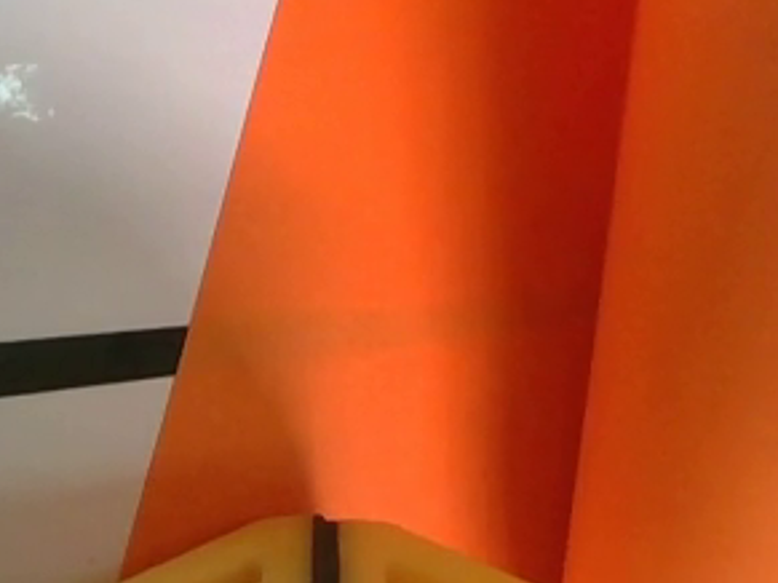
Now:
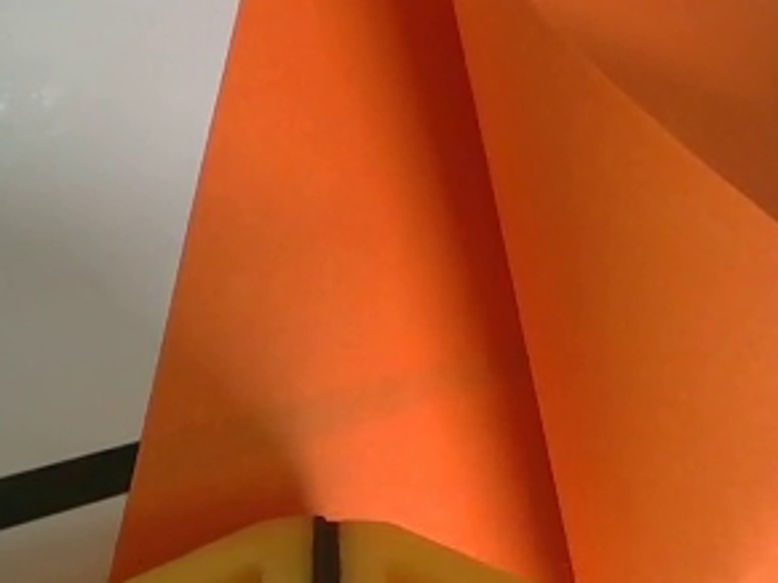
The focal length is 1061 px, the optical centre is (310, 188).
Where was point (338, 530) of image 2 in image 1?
on the gripper
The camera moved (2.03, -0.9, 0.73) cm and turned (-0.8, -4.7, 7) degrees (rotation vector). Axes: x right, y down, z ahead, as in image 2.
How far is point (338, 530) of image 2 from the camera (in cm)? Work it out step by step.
Same point in image 1: it moves with the camera, so can't triangulate
Depth ≈ 8.7 cm
